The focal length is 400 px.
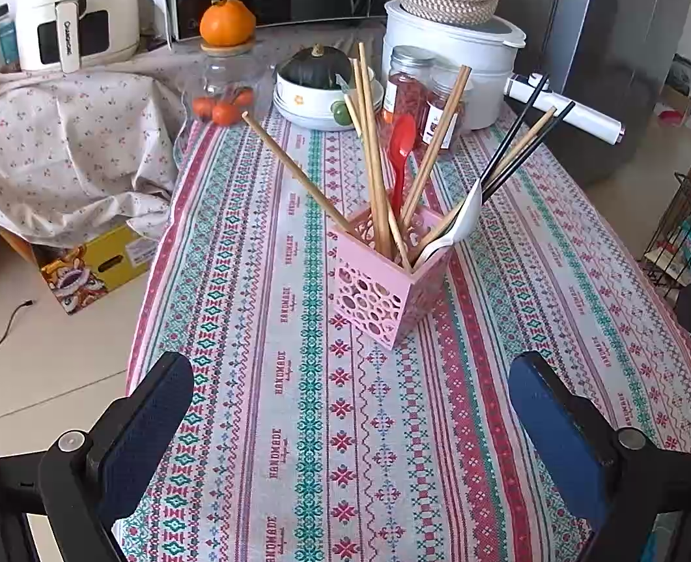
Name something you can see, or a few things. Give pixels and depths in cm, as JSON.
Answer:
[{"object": "pink perforated utensil holder", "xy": [388, 283], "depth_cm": 29.2}, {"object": "orange", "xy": [227, 21], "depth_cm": 45.3}, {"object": "red spoon", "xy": [402, 148], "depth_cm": 31.3}, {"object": "patterned tablecloth", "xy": [299, 422], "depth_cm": 29.6}]

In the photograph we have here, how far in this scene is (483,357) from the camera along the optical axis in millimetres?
345

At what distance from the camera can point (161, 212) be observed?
687 mm

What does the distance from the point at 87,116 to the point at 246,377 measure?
518 millimetres

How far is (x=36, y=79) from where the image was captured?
45.5 centimetres

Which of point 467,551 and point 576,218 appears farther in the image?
point 576,218

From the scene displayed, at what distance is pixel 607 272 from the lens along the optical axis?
426 mm

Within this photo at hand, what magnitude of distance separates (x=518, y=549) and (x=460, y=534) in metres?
0.048

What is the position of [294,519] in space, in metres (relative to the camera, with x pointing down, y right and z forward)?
(0.167, -0.036, 0.242)

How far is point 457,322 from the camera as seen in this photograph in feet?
1.218

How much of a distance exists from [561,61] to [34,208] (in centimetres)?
102.3

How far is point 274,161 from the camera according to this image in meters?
0.518

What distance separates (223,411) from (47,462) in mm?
248

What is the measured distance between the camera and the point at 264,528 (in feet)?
0.763

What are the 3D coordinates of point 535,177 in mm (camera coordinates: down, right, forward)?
(-155, 294, 555)

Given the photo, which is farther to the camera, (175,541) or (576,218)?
(576,218)

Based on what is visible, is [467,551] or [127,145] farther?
[127,145]

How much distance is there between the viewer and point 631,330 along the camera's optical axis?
36.3cm
